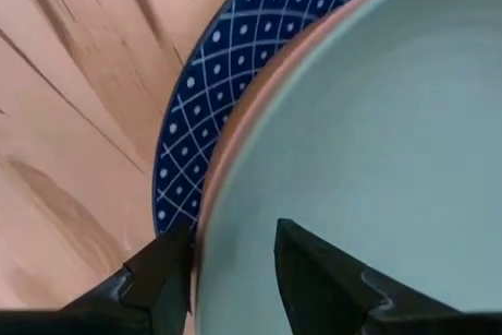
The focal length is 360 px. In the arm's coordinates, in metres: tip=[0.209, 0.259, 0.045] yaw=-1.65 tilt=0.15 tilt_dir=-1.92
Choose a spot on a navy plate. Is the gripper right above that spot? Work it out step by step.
Navy plate: at (205, 121)
Spot straight below the gripper: (235, 231)
Offset right in the picture ≈ -0.005 m
Offset up in the picture ≈ 0.029 m
Picture right, in the arm's axes = (cos(yaw), sin(yaw)) = (cos(-1.65), sin(-1.65)) = (-0.079, -0.997)
Picture up, in the arm's axes = (-sin(yaw), cos(yaw)) = (0.997, -0.079)
Move = offset right × picture right + offset up × picture up = -0.005 × (-0.079, -0.997) + 0.029 × (0.997, -0.079) = (0.029, 0.003) m
Goal = tip + move = (0.209, 0.259) + (0.029, 0.003) = (0.238, 0.262) m
Length of the move = √(0.029² + 0.003²) = 0.029 m
Lined up (within 0.02 m)? 0.029 ≥ 0.02, so no
